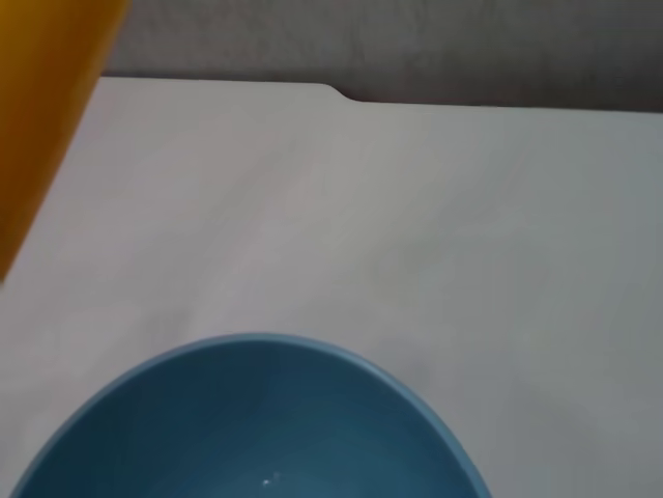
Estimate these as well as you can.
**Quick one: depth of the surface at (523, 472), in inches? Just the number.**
11.5

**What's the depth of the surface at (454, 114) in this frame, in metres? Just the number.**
0.492

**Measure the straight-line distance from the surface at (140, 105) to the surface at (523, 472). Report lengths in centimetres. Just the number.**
53.8

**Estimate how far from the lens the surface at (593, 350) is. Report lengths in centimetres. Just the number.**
32.3

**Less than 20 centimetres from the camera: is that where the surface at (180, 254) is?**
Nope

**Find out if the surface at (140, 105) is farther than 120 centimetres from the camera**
Nope

